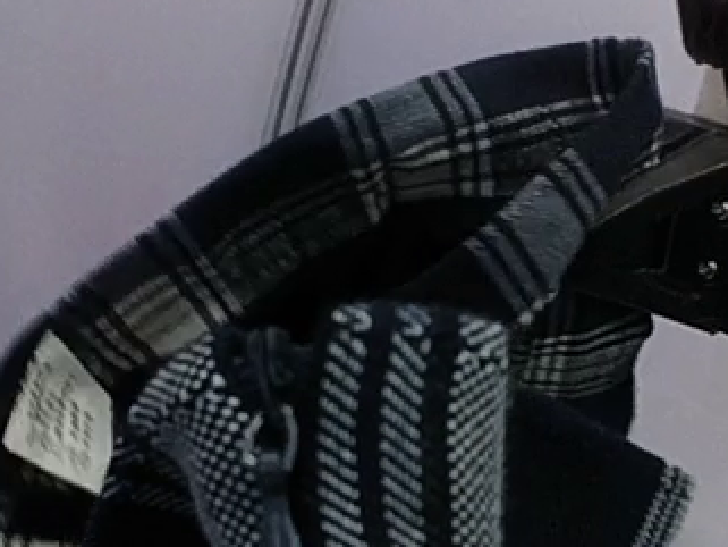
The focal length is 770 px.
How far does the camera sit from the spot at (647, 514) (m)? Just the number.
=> 0.107
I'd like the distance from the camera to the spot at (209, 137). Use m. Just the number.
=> 0.746
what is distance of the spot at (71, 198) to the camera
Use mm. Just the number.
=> 620
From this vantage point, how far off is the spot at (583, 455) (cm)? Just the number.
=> 10.5
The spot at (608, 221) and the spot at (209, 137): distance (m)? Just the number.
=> 0.586
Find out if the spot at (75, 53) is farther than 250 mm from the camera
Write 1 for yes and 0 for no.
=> 1
